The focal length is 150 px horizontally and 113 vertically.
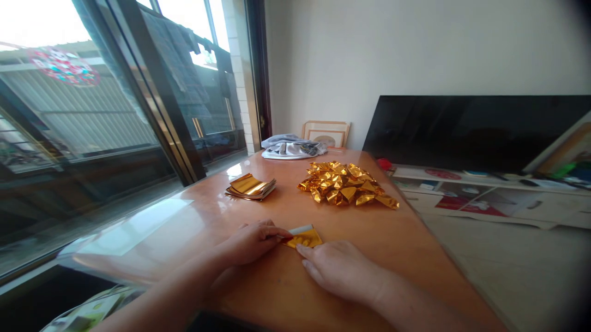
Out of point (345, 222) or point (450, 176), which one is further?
point (450, 176)

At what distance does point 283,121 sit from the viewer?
155.7cm

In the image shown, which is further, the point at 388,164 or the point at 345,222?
the point at 388,164

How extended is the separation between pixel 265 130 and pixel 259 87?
473 mm

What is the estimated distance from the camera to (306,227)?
1.213 feet

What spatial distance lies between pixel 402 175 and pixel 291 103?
4.531ft

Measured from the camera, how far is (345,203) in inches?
18.51

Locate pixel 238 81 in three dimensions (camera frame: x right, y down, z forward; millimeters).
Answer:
(-489, -998, 1241)

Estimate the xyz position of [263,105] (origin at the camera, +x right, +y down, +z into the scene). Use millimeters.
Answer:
(-296, -767, 1317)

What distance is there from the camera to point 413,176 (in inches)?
49.18

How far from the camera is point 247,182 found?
1.858 feet

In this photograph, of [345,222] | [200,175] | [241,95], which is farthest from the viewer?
[241,95]

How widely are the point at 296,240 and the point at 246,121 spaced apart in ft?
5.045

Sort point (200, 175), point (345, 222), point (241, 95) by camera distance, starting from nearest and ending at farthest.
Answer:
1. point (345, 222)
2. point (200, 175)
3. point (241, 95)

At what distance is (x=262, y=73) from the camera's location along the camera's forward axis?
1198mm

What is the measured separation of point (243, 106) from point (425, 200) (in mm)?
2080

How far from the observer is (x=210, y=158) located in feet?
9.155

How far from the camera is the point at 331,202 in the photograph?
0.481 metres

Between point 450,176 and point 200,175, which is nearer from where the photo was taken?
point 200,175

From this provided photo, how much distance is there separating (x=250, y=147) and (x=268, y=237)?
1505 millimetres

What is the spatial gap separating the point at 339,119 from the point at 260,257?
187.5 centimetres

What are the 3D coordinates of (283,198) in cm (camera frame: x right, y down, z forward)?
(-4.7, 13.3, 51.3)

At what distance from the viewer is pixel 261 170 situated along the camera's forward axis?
1684 millimetres
